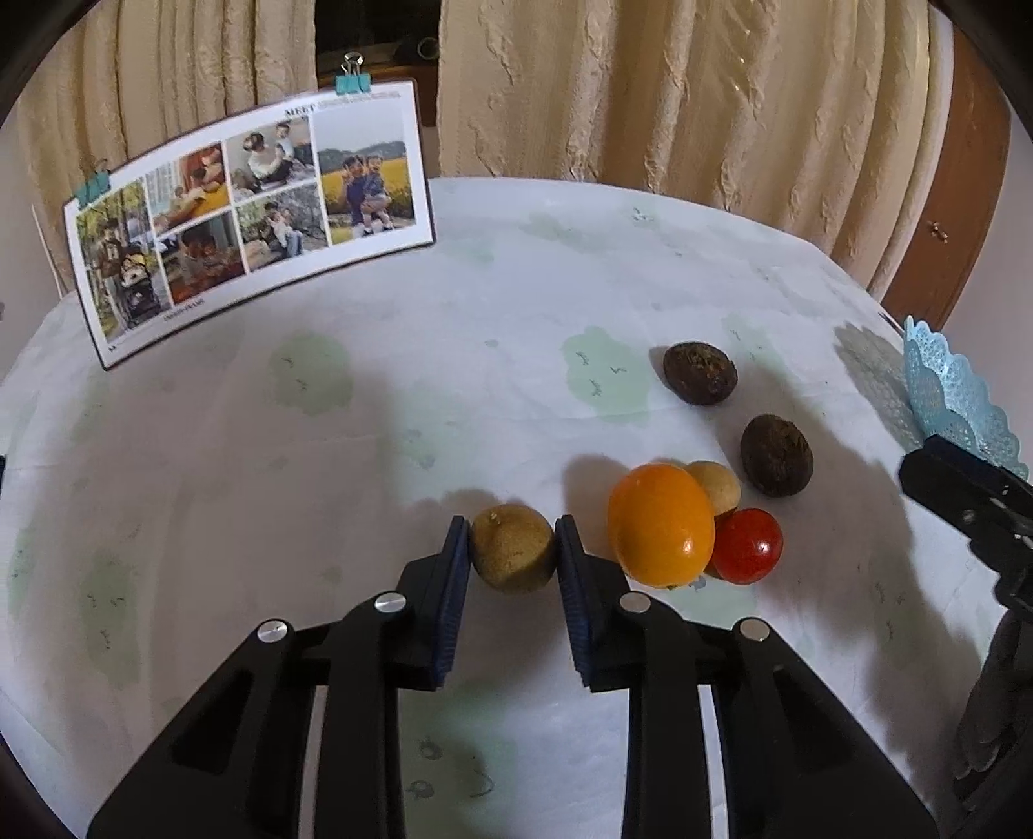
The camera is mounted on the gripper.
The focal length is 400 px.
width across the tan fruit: 2.3 cm
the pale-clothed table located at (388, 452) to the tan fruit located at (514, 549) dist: 7.9 cm
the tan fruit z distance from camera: 10.5 cm
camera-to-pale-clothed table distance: 16.0 cm
